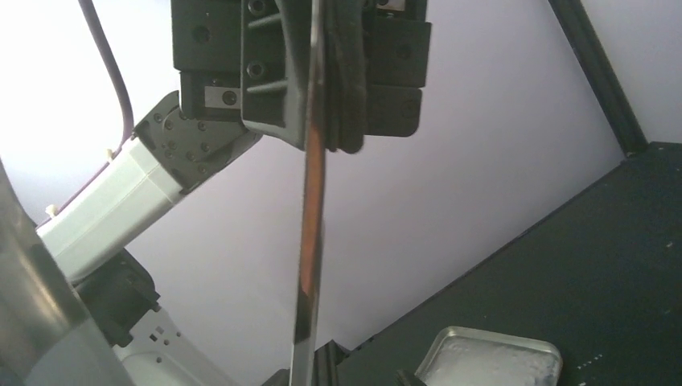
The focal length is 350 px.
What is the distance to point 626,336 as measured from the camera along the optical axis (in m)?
0.388

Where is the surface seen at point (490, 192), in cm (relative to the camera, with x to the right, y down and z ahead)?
(30.5, -0.3, 68.8)

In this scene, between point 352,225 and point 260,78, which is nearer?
point 260,78

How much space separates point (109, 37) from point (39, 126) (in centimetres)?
20.1

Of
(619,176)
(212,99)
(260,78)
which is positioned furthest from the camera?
(619,176)

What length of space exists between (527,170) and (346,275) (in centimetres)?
41.6

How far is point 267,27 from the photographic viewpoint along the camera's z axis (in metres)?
0.119

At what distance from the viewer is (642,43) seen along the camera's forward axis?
543 millimetres

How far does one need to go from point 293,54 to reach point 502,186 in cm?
70.0

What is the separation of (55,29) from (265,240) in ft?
1.625

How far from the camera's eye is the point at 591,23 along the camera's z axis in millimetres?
601

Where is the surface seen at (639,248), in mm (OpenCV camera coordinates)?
(411, 74, 467)

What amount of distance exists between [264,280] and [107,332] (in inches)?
15.02

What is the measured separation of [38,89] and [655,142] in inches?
42.77

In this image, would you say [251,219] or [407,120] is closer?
[407,120]

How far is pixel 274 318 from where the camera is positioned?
0.713 meters

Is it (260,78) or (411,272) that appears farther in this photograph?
(411,272)

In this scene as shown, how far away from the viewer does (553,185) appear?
69.4cm

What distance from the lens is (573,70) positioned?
2.117 feet

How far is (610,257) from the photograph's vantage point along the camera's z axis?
1.589 feet

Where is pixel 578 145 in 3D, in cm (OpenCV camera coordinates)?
(47.6, -9.5, 67.9)

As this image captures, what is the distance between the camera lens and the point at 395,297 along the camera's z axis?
0.723 metres

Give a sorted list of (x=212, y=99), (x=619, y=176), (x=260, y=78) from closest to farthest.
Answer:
1. (x=260, y=78)
2. (x=212, y=99)
3. (x=619, y=176)
